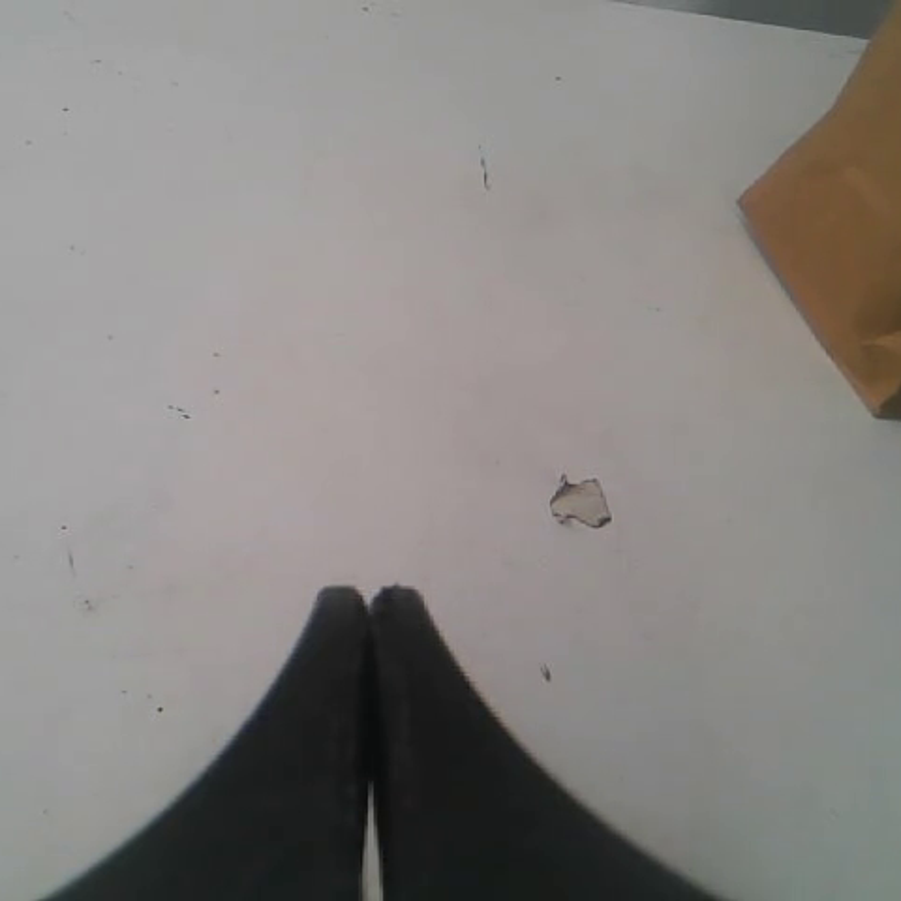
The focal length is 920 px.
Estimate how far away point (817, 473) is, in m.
0.342
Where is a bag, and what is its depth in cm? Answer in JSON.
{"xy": [875, 246], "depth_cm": 35.3}
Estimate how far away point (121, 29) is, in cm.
52.7
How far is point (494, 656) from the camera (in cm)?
26.8
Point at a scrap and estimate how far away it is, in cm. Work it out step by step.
Pixel: (579, 500)
Opposite edges: (551, 496), (607, 505)
Size in pixels = √((607 − 551)² + (505 − 496)²) = 57 px
True size ≈ 1.9 cm
Depth = focal length × true size ÷ size in pixels = 920 × 1.9 ÷ 57 = 30.7 cm
